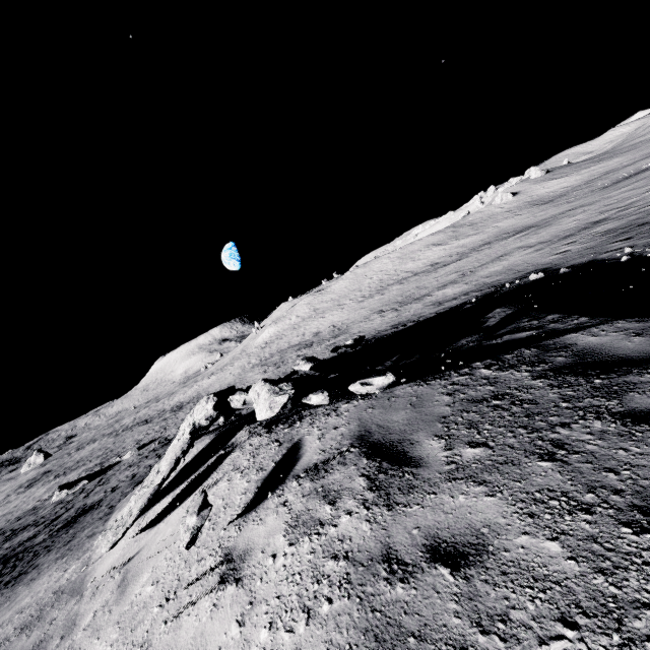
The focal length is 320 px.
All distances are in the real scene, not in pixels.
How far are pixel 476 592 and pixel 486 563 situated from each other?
20 centimetres

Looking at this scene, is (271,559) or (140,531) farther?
(140,531)

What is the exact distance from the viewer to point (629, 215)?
27.0 metres

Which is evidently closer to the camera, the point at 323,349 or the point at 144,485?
the point at 144,485

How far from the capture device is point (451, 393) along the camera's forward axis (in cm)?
418

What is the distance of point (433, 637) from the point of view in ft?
5.97

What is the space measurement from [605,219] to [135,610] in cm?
4009

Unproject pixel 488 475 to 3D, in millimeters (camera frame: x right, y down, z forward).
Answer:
(1347, 1246, 2686)

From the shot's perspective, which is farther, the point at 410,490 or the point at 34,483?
the point at 34,483

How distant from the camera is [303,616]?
2.30m

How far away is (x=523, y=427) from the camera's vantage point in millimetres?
3078

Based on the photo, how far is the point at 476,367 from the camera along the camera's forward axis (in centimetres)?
462

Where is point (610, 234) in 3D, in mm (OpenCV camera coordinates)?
(21511, -6839, 24453)

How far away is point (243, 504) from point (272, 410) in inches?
53.8

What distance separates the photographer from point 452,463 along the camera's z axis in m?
2.98

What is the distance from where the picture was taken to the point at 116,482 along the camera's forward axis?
65.4 ft

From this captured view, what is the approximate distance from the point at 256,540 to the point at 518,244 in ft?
145

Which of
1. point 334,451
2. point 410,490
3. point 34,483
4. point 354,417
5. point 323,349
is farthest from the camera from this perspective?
point 34,483

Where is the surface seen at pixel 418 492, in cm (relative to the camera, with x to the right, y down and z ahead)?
(82, 146, 284)

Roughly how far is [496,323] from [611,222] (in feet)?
97.4

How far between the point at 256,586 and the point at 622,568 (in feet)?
8.69

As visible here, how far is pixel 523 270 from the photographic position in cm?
2672

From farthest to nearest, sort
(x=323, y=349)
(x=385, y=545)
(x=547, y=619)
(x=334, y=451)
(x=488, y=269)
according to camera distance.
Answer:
(x=323, y=349) → (x=488, y=269) → (x=334, y=451) → (x=385, y=545) → (x=547, y=619)
